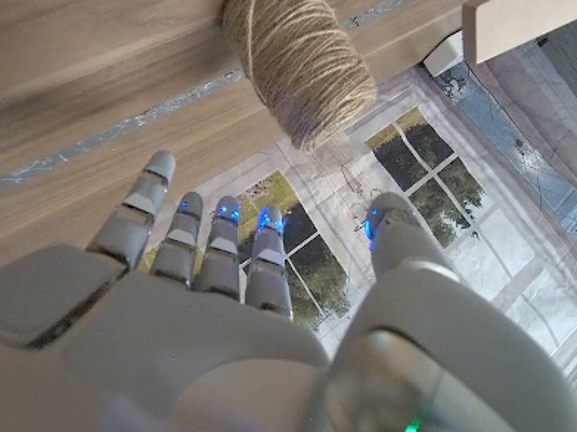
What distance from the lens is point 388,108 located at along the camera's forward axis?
0.720 m

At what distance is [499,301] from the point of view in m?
0.657

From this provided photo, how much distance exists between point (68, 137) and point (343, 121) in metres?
0.197

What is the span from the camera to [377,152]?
675 mm

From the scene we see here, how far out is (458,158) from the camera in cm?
73.3

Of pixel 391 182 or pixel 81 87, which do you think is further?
pixel 391 182

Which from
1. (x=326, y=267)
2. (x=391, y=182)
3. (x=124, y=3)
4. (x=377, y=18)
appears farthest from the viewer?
(x=391, y=182)

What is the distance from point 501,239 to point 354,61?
0.627m

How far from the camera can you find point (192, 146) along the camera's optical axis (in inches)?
15.04

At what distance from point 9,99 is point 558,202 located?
0.954m

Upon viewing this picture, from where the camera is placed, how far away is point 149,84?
236mm

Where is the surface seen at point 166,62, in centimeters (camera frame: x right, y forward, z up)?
(-8.9, 22.8, 10.2)

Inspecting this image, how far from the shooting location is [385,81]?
2.401 feet

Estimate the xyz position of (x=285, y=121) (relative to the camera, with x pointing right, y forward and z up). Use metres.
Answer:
(-0.003, 0.221, 0.058)

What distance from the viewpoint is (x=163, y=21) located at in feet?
0.636

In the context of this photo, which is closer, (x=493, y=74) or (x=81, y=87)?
(x=81, y=87)

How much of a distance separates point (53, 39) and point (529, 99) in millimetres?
994

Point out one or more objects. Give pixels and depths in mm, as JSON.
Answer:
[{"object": "coil", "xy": [301, 52], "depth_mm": 202}]
